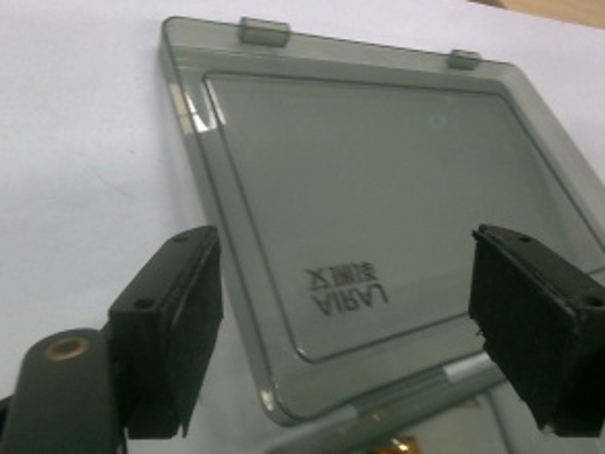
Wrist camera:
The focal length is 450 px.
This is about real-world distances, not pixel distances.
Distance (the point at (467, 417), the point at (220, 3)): 7.3 inches.
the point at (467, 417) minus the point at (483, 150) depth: -2.4 inches.
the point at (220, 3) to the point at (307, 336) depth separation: 1.6 inches.
